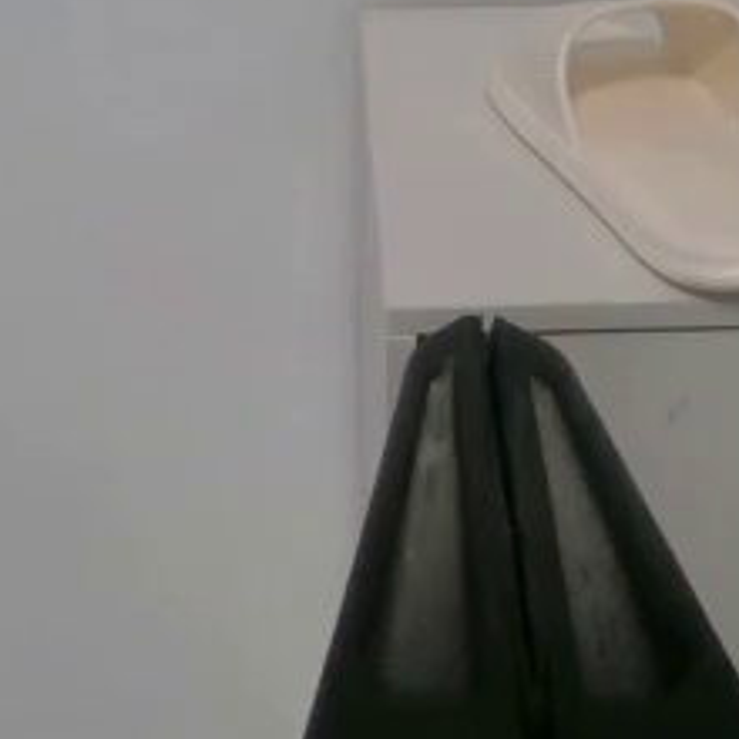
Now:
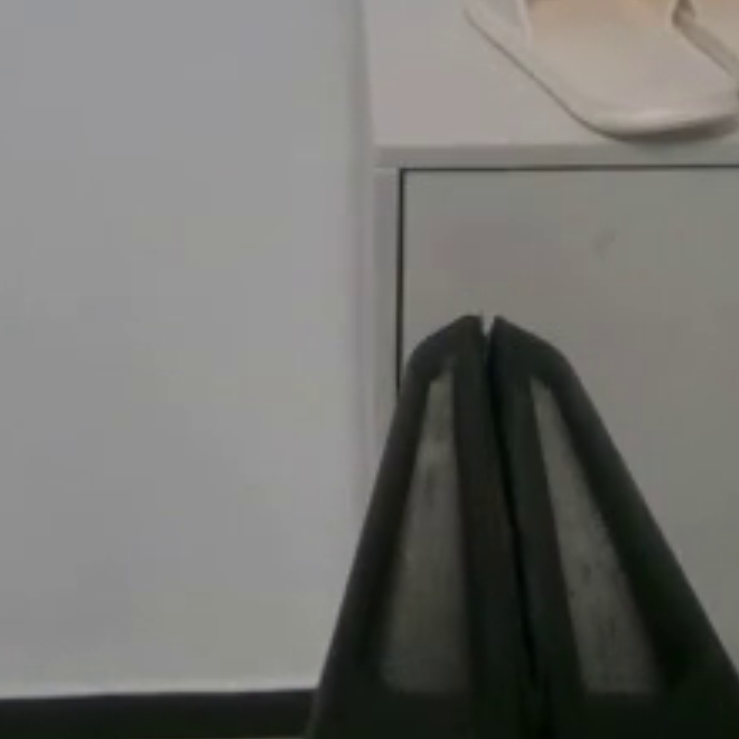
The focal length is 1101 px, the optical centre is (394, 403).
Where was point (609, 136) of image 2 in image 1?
[687, 290]
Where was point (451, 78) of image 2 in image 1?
[480, 202]
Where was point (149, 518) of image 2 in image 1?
[126, 627]
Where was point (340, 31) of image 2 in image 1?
[340, 101]
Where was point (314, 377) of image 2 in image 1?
[310, 479]
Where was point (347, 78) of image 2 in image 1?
[348, 154]
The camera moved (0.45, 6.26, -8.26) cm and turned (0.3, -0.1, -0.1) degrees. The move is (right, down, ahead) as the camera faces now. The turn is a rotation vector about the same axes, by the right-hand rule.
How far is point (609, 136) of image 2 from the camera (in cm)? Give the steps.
Match in image 1: (687, 290)
Lens distortion: small
Without the rotation = (687, 290) rotated by (-0.3, 0.1, 0.1) degrees = (689, 296)
Disparity in y = 296 − 136 = 160 px
Pixels from centre = 296 − 403 = -107 px
Depth = (focal length × move down − pixels from centre × move ahead) ÷ disparity = (1101 × 6.26 − (-107) × (-8.26)) ÷ 160 = (6892.26 − 883.82) ÷ 160 = 6008.44 ÷ 160 = 37.6 cm
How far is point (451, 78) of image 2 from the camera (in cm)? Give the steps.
Match in image 1: (480, 202)
Lens distortion: small
Without the rotation = (480, 202) rotated by (-0.3, 0.1, 0.1) degrees = (482, 208)
Disparity in y = 208 − 78 = 130 px
Pixels from centre = 208 − 403 = -195 px
Depth = (focal length × move down − pixels from centre × move ahead) ÷ disparity = (1101 × 6.26 − (-195) × (-8.26)) ÷ 130 = (6892.26 − 1610.7) ÷ 130 = 5281.56 ÷ 130 = 40.6 cm
